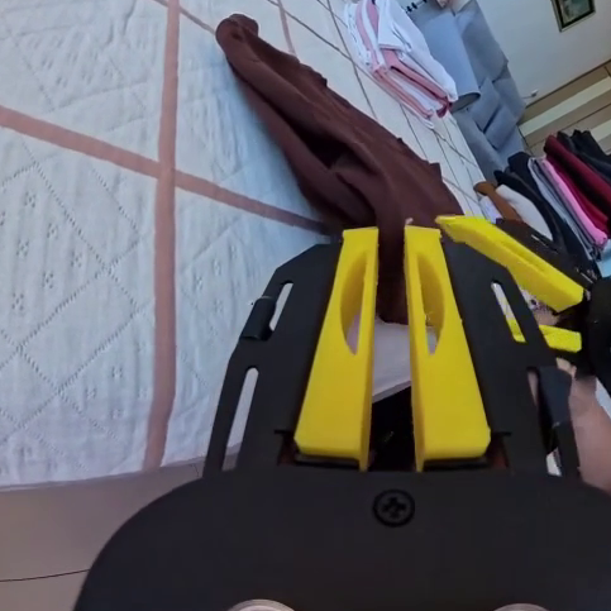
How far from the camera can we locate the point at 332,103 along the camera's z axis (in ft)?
1.435

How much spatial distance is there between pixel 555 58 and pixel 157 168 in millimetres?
4537

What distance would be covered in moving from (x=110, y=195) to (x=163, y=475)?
0.537 feet

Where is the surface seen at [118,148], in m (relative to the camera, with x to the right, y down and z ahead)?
(-0.127, -0.095, 0.205)

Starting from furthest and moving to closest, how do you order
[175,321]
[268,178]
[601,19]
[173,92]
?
[601,19] → [268,178] → [173,92] → [175,321]

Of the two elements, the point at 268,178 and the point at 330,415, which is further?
the point at 268,178

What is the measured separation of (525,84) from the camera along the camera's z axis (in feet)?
9.945

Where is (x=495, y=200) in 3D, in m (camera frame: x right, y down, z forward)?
(0.572, -0.308, 0.939)

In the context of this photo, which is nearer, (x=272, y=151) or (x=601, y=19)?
(x=272, y=151)

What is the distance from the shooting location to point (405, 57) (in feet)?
2.070

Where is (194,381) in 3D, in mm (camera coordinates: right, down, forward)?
(-69, 47, 217)

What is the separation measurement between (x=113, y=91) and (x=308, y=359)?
24.7cm

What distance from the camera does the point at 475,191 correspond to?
3.246 ft

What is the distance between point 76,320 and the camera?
0.170 metres

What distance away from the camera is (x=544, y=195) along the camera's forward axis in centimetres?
81.9

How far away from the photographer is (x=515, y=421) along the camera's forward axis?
63mm

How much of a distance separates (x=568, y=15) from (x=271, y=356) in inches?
166.66

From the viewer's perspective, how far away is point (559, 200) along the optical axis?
794 millimetres

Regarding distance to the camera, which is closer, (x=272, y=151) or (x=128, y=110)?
(x=128, y=110)

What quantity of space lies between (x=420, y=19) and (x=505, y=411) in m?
3.054

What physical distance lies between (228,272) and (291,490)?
0.684 ft

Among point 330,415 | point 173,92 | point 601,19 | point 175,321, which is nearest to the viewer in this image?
point 330,415

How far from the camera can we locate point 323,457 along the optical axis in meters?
0.070
